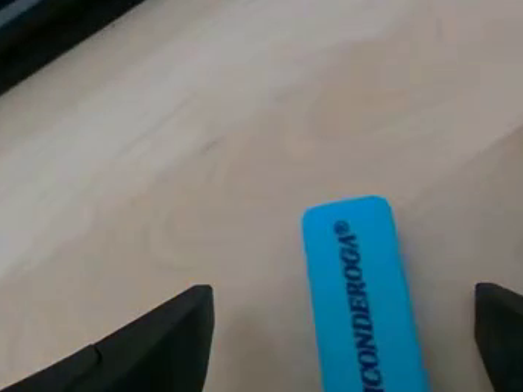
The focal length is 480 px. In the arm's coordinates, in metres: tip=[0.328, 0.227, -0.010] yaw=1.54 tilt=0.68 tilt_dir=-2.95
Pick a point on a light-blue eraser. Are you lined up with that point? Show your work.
Light-blue eraser: at (369, 332)
Where the gripper would land if lowered straight down: (339, 300)
Error right in the image ≈ 0.007 m
Error up in the image ≈ -0.008 m
Image right, in the arm's axes = (cos(yaw), sin(yaw)) = (cos(1.54), sin(1.54)) = (0.031, 1.000)
Image up, in the arm's axes = (-sin(yaw), cos(yaw)) = (-1.000, 0.031)
Move = error right · image right + error up · image up = 0.007 · (0.031, 1.000) + (-0.008) · (-1.000, 0.031) = (0.008, 0.007) m
Goal = tip + move = (0.328, 0.227) + (0.008, 0.007) = (0.336, 0.234) m
Length of the move = √(0.008² + 0.007²) = 0.011 m
Lined up (within 0.02 m)? 0.011 < 0.02, so yes
